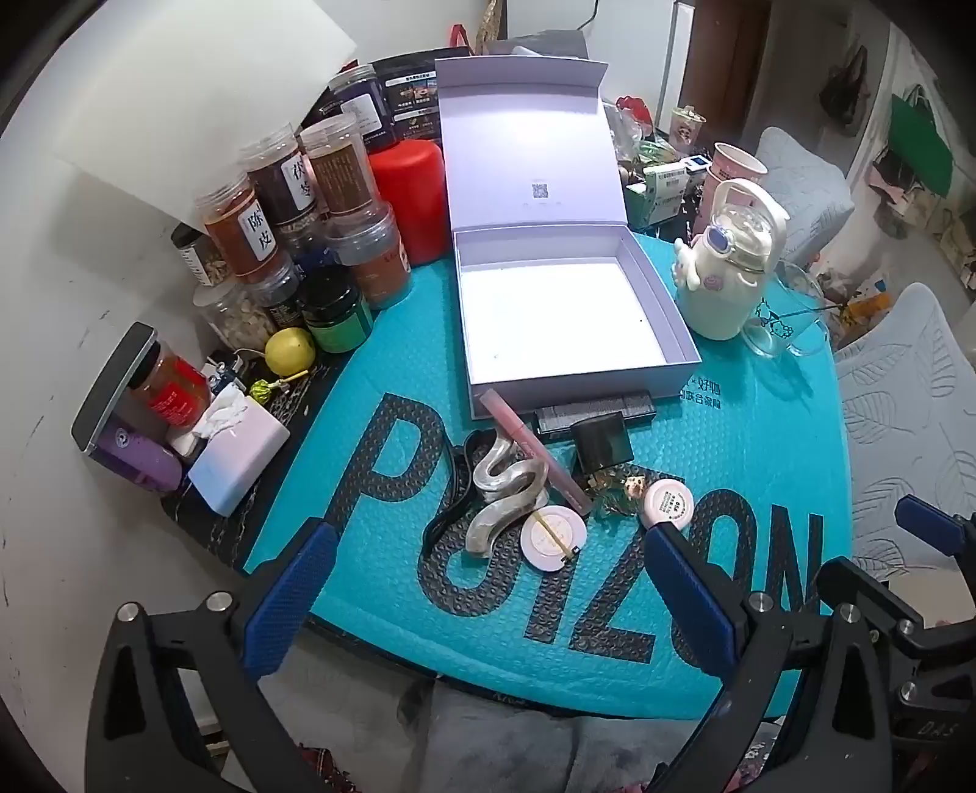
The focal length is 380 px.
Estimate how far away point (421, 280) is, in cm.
44.8
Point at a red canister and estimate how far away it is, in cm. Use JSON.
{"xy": [408, 172], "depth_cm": 34.7}
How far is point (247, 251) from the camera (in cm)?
28.5
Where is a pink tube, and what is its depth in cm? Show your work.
Position in the image: (506, 416)
Opposite edges: (484, 392), (589, 512)
Span in pixels = √((589 − 484)² + (512 − 392)²) = 159 px
Physical span ≈ 13.2 cm
Distance = focal length × physical span / span in pixels = 380 × 13.2 / 159 = 31.5 cm
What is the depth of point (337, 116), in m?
0.269
